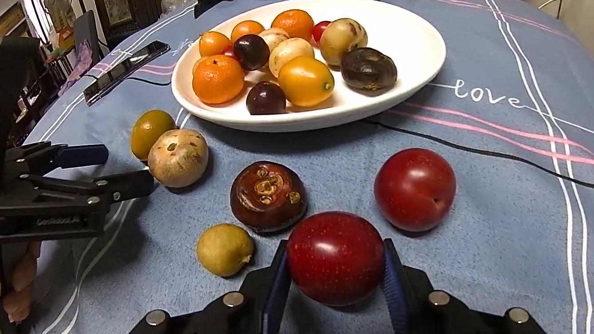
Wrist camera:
Q: Which side edge, right or left, could the tan round fruit @ 179,155 reach only after the longer sideways trip?
A: Right
Q: With columns numbered from the left edge, is the column shift that would bring the white plate @ 399,33 to the centre negative or positive?
A: Negative
Q: To guide a person at the camera from the tan round fruit @ 179,155 to the red fruit @ 335,251, do I say go left or right?
A: Right
